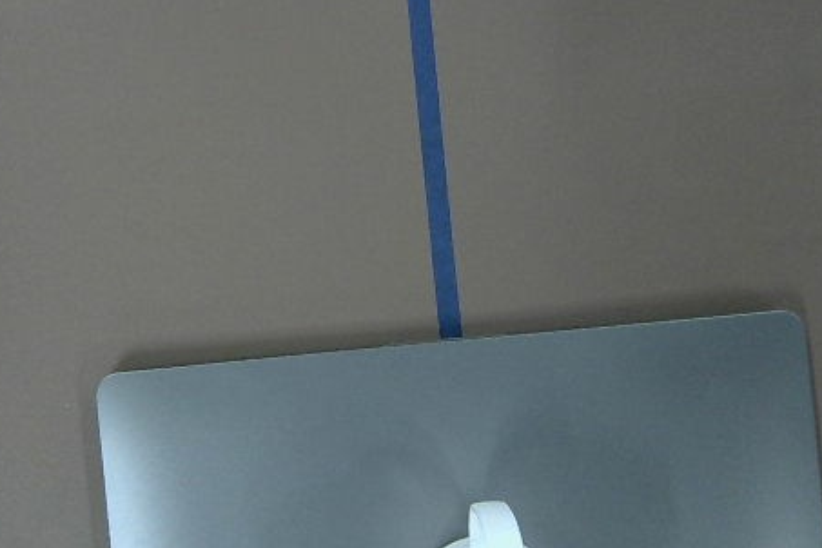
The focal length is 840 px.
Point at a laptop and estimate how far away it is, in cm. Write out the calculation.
Pixel: (311, 479)
Edge pixels: (107, 516), (818, 456)
Size in the image = √((818 - 107)² + (516 - 456)²) = 714 px
Actual size ≈ 29.7 cm
Depth = focal length · actual size / size in the image = 840 · 29.7 / 714 = 34.9 cm
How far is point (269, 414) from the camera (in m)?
0.357
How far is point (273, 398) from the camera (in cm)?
35.7
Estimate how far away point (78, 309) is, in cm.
36.9
